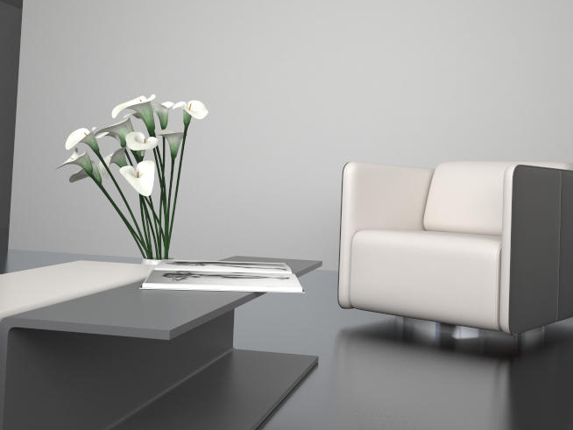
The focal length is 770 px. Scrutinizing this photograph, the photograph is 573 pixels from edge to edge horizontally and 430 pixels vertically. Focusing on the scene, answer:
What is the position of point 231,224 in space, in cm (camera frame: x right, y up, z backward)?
(-37, -6, -530)

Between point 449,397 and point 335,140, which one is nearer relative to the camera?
point 449,397

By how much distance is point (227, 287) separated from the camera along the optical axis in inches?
67.4

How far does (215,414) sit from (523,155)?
11.4 feet

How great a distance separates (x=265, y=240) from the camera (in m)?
5.24

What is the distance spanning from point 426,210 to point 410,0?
6.34 feet

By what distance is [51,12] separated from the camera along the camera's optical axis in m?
5.64

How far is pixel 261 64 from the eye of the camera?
17.1 ft

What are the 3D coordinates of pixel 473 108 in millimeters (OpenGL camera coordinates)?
(1194, 681, -4844)

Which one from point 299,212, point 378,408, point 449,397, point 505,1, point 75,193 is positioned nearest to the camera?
point 378,408

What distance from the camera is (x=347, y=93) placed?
16.6 ft

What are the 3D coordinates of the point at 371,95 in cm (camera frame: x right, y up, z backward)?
(56, 79, -502)

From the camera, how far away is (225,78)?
208 inches

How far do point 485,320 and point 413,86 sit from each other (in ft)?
8.12

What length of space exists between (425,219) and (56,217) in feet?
10.2

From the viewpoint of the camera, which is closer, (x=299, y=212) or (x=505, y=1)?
(x=505, y=1)

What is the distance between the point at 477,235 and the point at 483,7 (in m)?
2.21

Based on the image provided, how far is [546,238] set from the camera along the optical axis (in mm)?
2942

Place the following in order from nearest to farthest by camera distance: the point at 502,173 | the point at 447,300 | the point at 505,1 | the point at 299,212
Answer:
the point at 447,300 → the point at 502,173 → the point at 505,1 → the point at 299,212

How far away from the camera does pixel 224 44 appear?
17.3 ft

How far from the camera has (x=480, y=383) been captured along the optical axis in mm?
2268

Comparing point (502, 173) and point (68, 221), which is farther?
point (68, 221)

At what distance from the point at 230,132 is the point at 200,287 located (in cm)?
366
